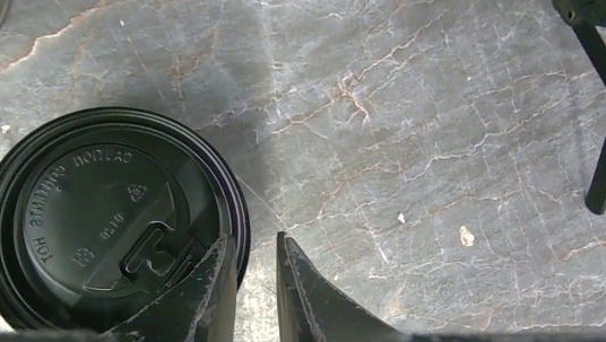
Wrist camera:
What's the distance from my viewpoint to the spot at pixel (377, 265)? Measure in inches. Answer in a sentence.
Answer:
From the lens, the spot at pixel (377, 265) is about 9.0 in away.
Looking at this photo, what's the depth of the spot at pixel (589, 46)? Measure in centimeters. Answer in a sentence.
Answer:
The estimated depth of the spot at pixel (589, 46) from the camera is 21.2 cm.
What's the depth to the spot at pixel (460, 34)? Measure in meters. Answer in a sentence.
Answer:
From the lens, the spot at pixel (460, 34) is about 0.223 m away.
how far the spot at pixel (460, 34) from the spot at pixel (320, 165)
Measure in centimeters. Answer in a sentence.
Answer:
The spot at pixel (460, 34) and the spot at pixel (320, 165) sit about 8.4 cm from each other.
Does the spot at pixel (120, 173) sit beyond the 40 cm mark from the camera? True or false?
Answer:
false
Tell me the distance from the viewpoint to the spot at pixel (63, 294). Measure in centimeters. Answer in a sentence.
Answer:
Relative to the camera, the spot at pixel (63, 294) sits at a depth of 16.2 cm.
